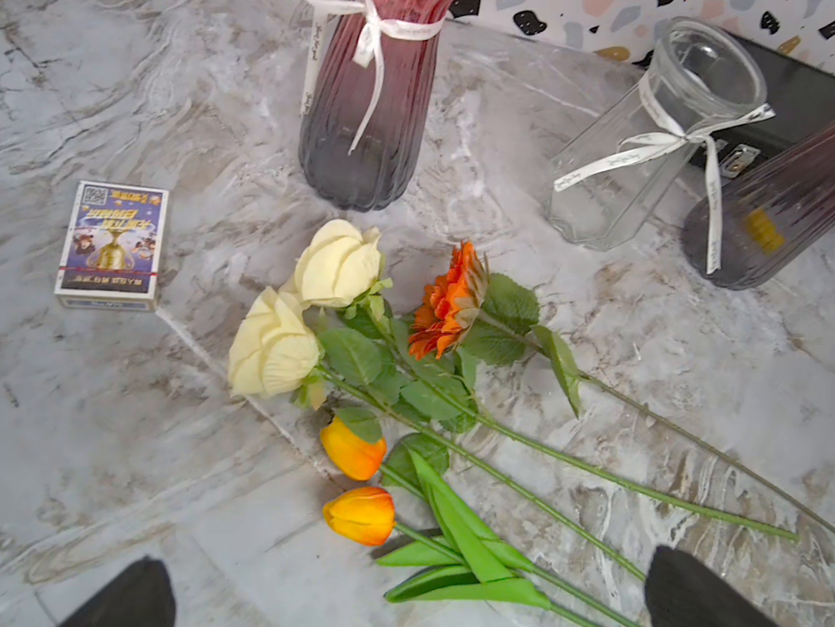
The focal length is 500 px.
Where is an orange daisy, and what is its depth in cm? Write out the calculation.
Location: (446, 314)
Opposite edges: (413, 357), (480, 260)
Apparent size = sqrt((480 - 413)^2 + (357 - 260)^2) = 118 px
Real size ≈ 8.6 cm
Depth = focal length * real size / apparent size = 500 * 8.6 / 118 = 36.4 cm
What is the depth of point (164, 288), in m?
0.36
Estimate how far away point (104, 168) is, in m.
0.39
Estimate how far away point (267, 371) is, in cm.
33.0
